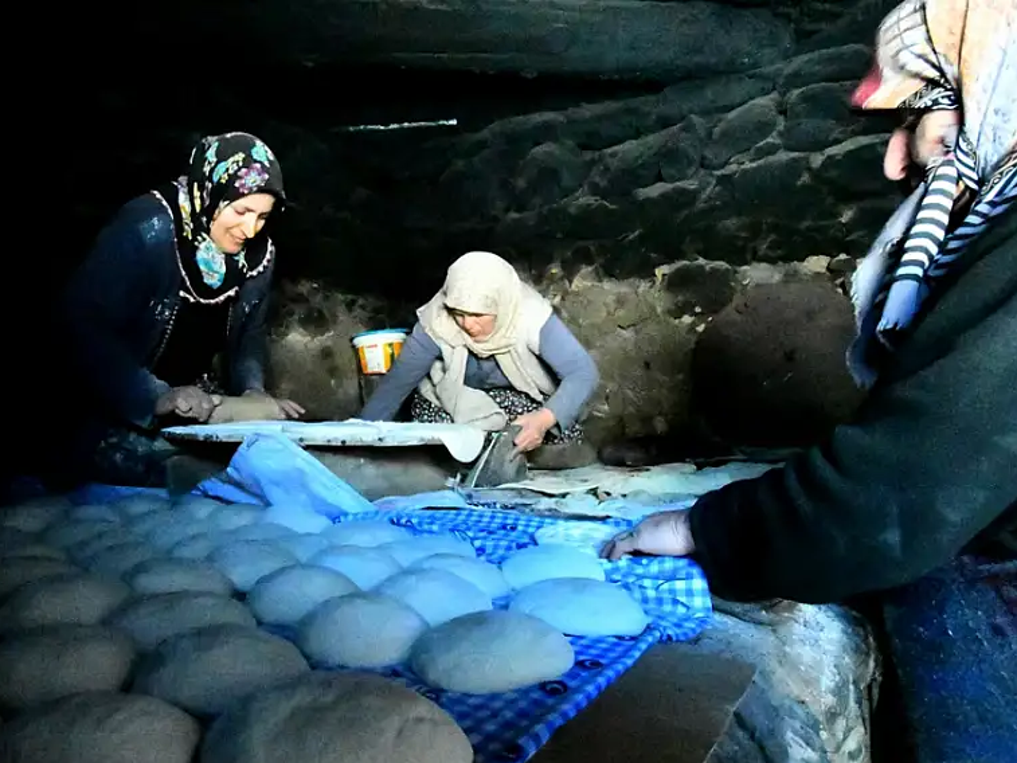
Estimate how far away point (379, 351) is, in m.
3.34
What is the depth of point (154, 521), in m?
1.62
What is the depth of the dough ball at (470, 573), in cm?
130.2
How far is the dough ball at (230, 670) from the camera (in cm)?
93.6
